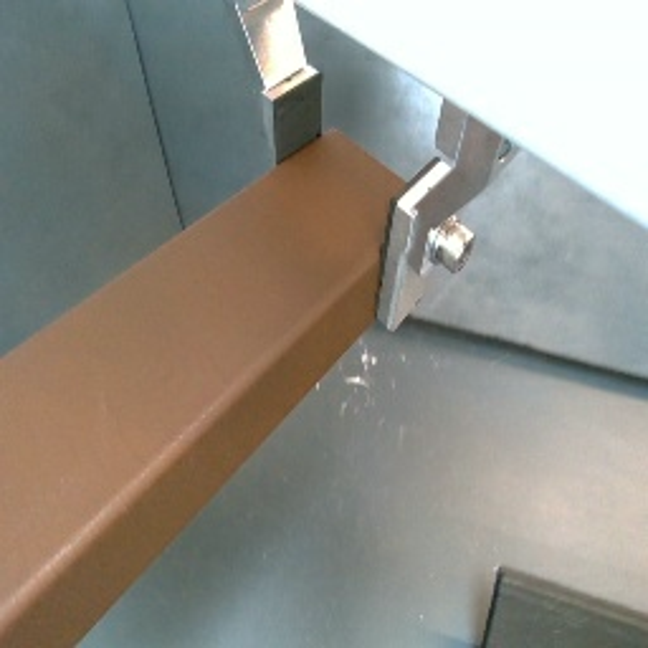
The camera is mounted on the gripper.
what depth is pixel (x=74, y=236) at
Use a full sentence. From the look of it, pixel (x=74, y=236) is 22.8cm from the camera.
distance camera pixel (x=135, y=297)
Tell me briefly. The scene depth at pixel (x=135, y=297) is 11.8cm.
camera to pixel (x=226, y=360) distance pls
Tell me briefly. The image puts pixel (x=226, y=360) at a depth of 10.8cm.
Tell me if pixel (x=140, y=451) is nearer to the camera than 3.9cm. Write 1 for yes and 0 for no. 0
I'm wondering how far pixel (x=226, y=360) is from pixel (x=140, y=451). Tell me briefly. Measured point to point, pixel (x=140, y=451) and pixel (x=226, y=360) are 2.7cm apart.
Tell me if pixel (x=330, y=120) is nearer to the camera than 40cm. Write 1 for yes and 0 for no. 1
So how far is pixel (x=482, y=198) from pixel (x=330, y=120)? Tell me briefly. The Euclidean distance from pixel (x=482, y=198) to pixel (x=330, y=120) measures 10.7cm.
